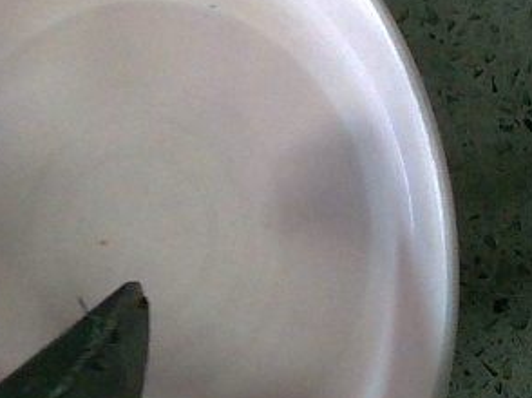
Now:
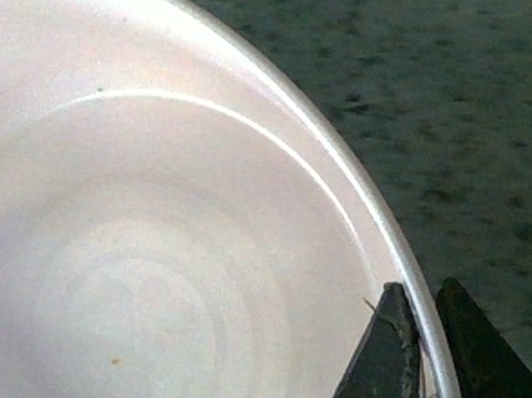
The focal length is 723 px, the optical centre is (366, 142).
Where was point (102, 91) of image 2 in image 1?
moved
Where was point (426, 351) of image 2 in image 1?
on the gripper
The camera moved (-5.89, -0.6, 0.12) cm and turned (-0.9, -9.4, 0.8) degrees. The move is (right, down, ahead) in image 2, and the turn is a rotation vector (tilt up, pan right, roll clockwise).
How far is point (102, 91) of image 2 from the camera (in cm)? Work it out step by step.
Match in image 1: it moved, so can't triangulate
Depth ≈ 12.5 cm
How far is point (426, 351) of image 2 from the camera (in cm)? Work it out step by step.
Match in image 1: it moves with the camera, so can't triangulate
Depth ≈ 8.1 cm
